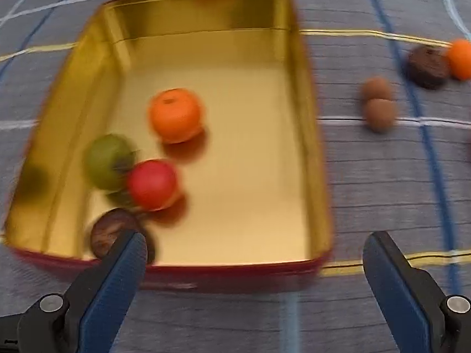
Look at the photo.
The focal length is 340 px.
[request] Ignore everything else; how wide is the tangerine located at 173,111 in millimeters? Leave out the unit.
[reply] 37
